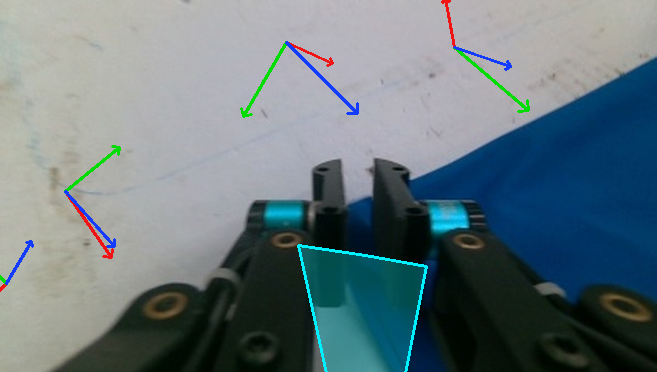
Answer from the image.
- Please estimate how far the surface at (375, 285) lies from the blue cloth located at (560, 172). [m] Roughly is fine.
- ~0.11 meters
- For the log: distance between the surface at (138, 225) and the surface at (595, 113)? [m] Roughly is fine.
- ~0.22 meters
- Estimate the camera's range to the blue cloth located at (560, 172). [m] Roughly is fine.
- ~0.15 meters
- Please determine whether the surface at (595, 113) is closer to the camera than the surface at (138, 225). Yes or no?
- no
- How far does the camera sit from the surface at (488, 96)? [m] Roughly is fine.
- ~0.18 meters
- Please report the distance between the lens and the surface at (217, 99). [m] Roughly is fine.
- ~0.16 meters
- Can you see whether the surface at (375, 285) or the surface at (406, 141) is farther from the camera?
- the surface at (406, 141)
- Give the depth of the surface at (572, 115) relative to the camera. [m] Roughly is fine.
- ~0.17 meters
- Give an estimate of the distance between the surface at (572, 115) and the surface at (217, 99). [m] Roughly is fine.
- ~0.18 meters
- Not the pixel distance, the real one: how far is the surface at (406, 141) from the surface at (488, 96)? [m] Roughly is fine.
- ~0.06 meters
